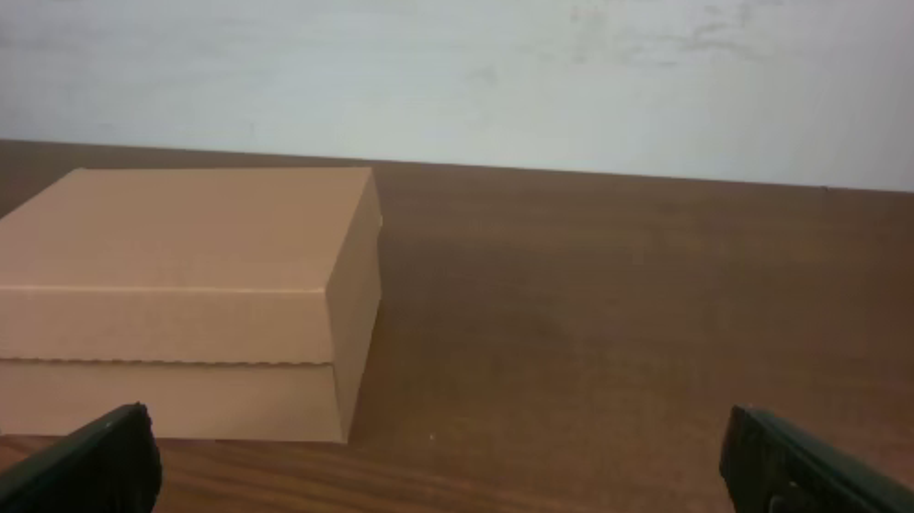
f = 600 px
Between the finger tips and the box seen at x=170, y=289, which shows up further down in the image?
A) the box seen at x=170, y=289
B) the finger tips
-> B) the finger tips
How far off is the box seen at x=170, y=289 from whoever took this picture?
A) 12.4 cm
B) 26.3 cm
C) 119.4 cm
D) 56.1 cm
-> B) 26.3 cm
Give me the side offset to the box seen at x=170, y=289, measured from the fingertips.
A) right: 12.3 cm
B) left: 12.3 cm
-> B) left: 12.3 cm
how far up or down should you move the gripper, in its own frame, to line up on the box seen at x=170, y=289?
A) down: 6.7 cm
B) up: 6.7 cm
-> A) down: 6.7 cm
